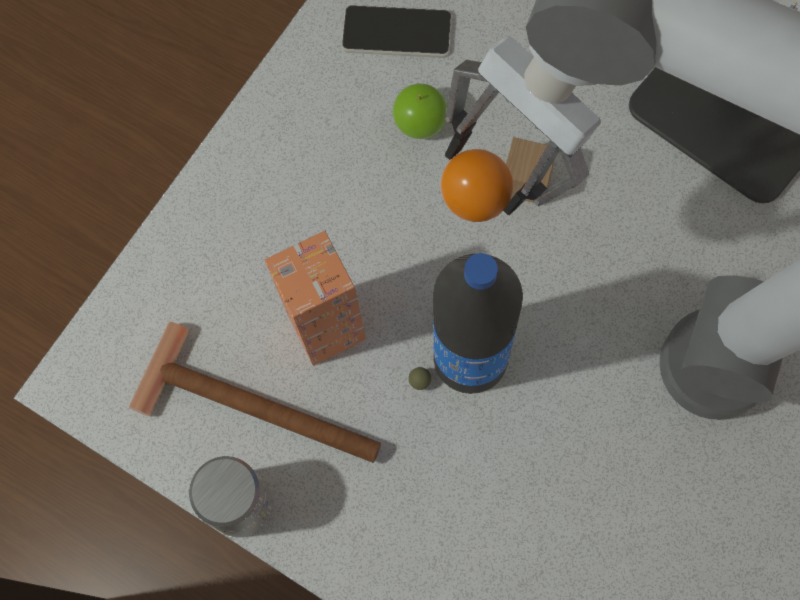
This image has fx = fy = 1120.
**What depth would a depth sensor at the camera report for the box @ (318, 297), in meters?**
Approximately 1.14 meters

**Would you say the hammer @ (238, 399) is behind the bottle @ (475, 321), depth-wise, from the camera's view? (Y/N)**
Y

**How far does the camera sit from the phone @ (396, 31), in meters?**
Approximately 1.44 meters

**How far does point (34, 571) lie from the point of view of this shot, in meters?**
Approximately 2.13 meters

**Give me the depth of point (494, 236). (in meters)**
Approximately 1.36 meters

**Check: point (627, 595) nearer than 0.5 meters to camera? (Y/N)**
N

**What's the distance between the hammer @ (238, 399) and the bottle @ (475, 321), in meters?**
Approximately 0.35 meters

